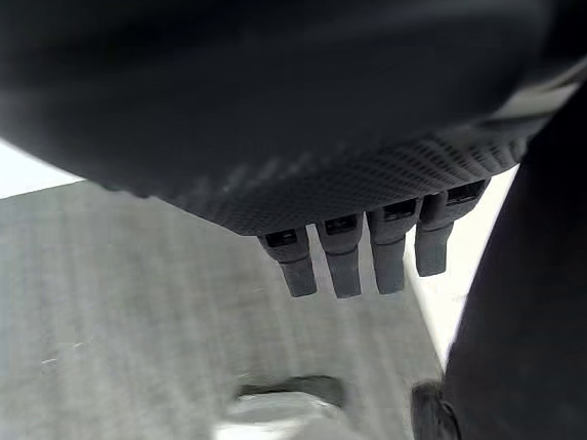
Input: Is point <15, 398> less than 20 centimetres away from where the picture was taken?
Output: no
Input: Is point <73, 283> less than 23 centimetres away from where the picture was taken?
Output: no
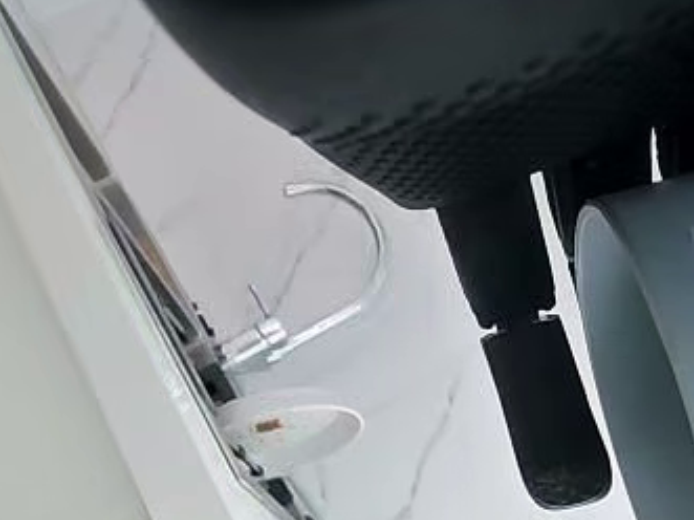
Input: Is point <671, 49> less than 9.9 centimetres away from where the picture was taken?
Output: yes
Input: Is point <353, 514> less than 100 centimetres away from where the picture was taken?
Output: yes
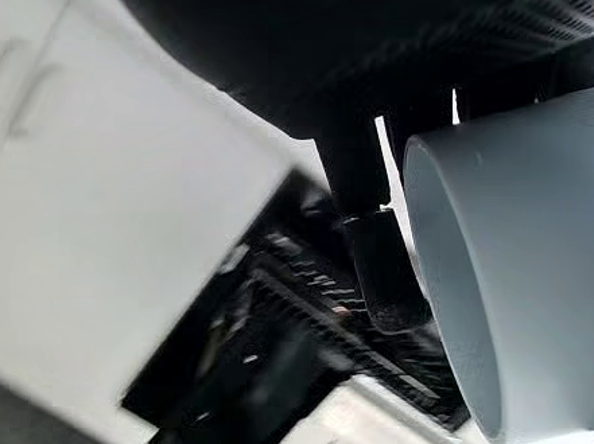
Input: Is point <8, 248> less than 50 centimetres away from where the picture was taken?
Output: no
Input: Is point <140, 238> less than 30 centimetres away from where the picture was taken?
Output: no
